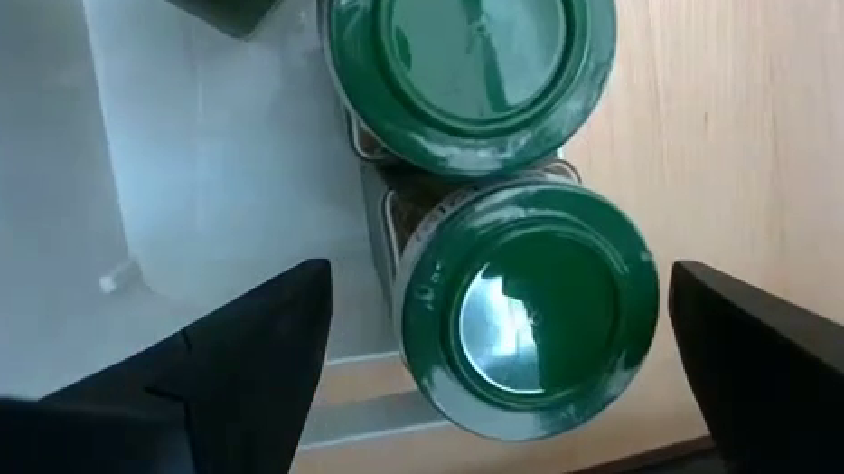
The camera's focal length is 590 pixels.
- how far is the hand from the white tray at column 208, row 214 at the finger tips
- Something like 4.7 inches.
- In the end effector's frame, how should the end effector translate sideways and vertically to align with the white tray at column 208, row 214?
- Move the gripper 3.5 inches left and 0.8 inches down.
